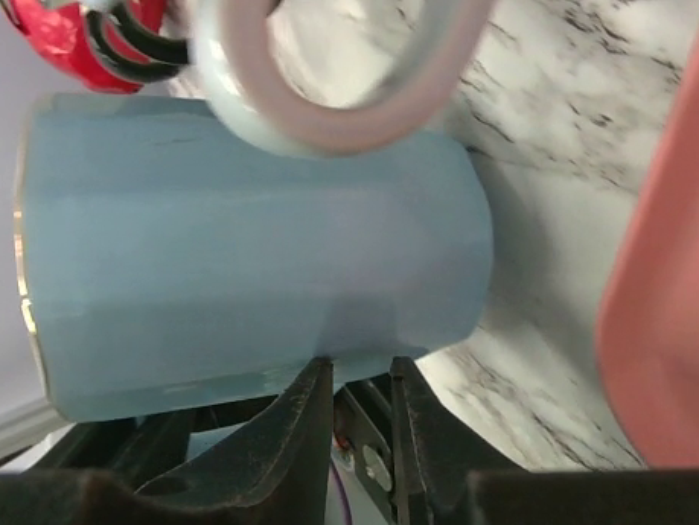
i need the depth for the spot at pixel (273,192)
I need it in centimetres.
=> Roughly 13.8 centimetres.
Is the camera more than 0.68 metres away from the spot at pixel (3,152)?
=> No.
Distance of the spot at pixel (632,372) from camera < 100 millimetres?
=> No.
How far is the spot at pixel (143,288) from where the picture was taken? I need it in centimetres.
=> Roughly 12.8 centimetres.
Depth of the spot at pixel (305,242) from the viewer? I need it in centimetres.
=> Roughly 13.7 centimetres.
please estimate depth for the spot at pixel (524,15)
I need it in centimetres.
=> Roughly 14.0 centimetres.
